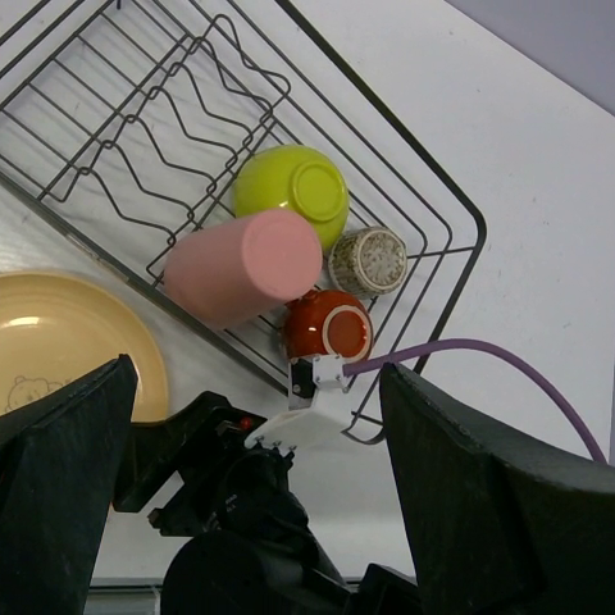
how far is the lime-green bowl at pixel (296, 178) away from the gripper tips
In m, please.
Approx. 0.298 m

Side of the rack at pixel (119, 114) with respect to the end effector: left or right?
Left

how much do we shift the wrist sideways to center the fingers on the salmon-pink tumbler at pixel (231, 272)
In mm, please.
25 mm left

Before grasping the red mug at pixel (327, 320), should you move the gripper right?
Yes

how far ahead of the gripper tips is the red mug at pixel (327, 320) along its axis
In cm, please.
Approx. 18.0 cm

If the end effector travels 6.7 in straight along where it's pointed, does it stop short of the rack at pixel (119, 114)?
Yes

